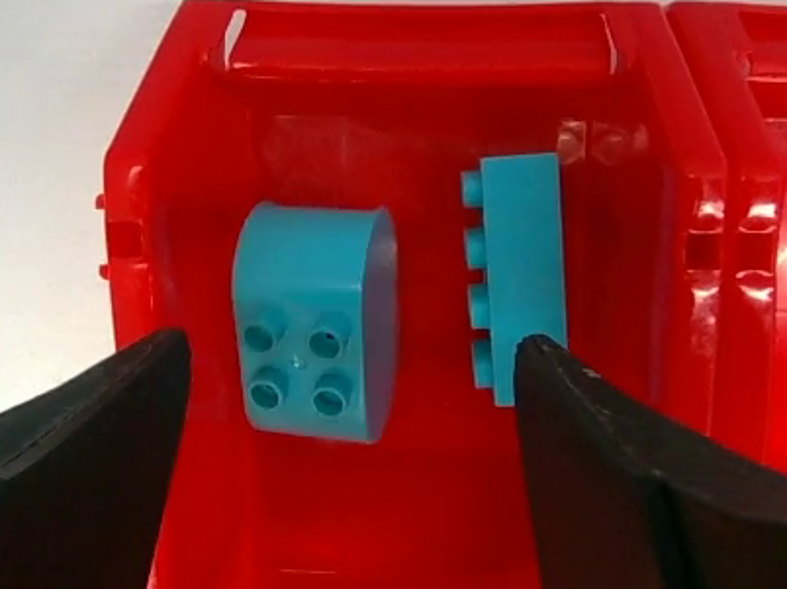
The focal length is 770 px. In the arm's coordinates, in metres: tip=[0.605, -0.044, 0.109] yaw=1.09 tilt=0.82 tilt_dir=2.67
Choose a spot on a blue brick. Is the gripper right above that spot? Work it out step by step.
Blue brick: at (314, 269)
Where the gripper would land: (351, 325)
Offset right in the picture ≈ -0.009 m
Offset up in the picture ≈ 0.012 m
Picture right, in the arm's axes = (cos(yaw), sin(yaw)) = (cos(1.09), sin(1.09)) = (0.462, 0.887)
Picture up, in the arm's axes = (-sin(yaw), cos(yaw)) = (-0.887, 0.462)
Move = offset right * picture right + offset up * picture up = -0.009 * (0.462, 0.887) + 0.012 * (-0.887, 0.462) = (-0.015, -0.002) m
Goal = tip + move = (0.605, -0.044) + (-0.015, -0.002) = (0.590, -0.046) m
Length of the move = sqrt((-0.015)^2 + (-0.002)^2) = 0.015 m
Lined up (within 0.02 m)? 0.015 < 0.02, so yes
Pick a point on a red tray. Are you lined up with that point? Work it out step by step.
Red tray: at (335, 580)
Where the gripper would land: (351, 325)
Offset right in the picture ≈ -0.006 m
Offset up in the picture ≈ -0.086 m
Picture right, in the arm's axes = (cos(yaw), sin(yaw)) = (cos(1.09), sin(1.09)) = (0.462, 0.887)
Picture up, in the arm's axes = (-sin(yaw), cos(yaw)) = (-0.887, 0.462)
Move = offset right * picture right + offset up * picture up = -0.006 * (0.462, 0.887) + (-0.086) * (-0.887, 0.462) = (0.074, -0.045) m
Goal = tip + move = (0.605, -0.044) + (0.074, -0.045) = (0.679, -0.089) m
Length of the move = sqrt(0.074^2 + (-0.045)^2) = 0.087 m
Lined up (within 0.02 m)? 0.087 >= 0.02, so no
